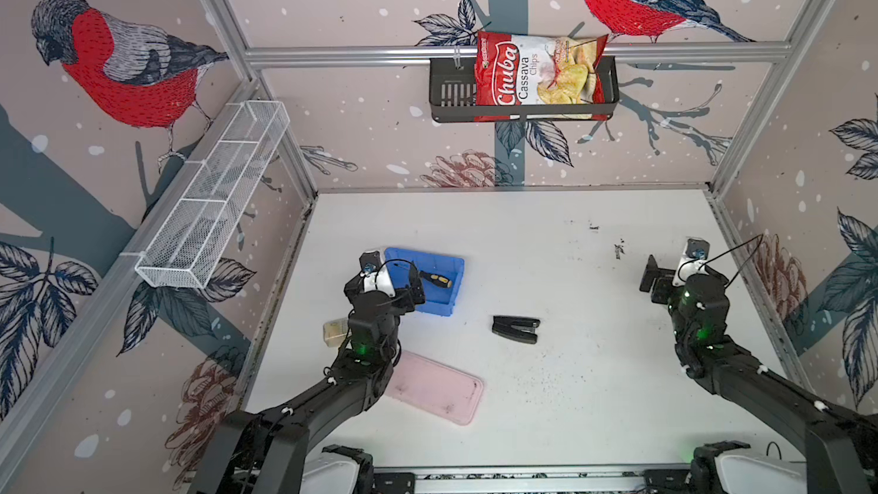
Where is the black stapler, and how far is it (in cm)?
(523, 330), 93.3 cm
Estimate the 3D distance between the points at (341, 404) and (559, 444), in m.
0.45
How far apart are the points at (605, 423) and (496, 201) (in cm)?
65.4
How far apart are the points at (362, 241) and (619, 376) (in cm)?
70.5
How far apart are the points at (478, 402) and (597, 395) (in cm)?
24.1
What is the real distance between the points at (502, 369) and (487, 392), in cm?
5.6
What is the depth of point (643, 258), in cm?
107.5
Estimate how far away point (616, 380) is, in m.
0.88
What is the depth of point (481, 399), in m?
0.85
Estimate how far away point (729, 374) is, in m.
0.60
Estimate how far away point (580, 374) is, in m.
0.89
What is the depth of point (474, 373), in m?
0.89
